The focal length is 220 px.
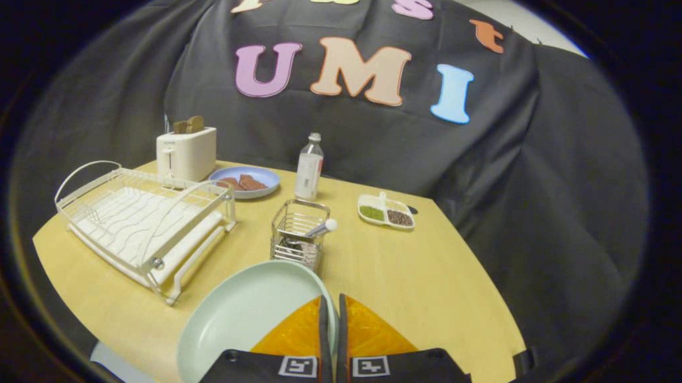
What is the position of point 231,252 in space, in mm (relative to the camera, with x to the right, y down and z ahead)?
(-202, 123, 347)

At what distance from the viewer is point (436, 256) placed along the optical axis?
1.431 ft

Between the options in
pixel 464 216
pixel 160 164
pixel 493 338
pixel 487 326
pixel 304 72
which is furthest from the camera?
pixel 464 216

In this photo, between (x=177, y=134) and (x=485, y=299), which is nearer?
(x=485, y=299)

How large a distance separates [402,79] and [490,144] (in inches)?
18.88

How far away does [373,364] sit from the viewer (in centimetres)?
5.3

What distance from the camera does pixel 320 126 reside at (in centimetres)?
81.0

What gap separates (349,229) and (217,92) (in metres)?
0.878

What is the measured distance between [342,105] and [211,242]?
690 mm

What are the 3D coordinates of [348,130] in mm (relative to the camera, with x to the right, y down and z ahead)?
(30, -273, 809)

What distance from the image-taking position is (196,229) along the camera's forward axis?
1.070 ft

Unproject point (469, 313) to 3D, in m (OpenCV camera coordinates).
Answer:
(0.239, 0.244, 0.283)

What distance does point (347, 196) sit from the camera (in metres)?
0.654

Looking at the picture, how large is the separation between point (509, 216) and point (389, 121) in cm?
70.4

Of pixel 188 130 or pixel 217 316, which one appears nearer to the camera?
pixel 217 316

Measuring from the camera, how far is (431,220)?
1.953ft

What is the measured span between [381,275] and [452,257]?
0.208 meters

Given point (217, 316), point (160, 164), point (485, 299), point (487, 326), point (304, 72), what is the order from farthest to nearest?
1. point (304, 72)
2. point (160, 164)
3. point (485, 299)
4. point (487, 326)
5. point (217, 316)

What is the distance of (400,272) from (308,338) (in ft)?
1.104

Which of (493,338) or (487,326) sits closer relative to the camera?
(493,338)

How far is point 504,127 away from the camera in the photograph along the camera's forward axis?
27.97 inches

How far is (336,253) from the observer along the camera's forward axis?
1.315ft

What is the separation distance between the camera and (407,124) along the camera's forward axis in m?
0.778
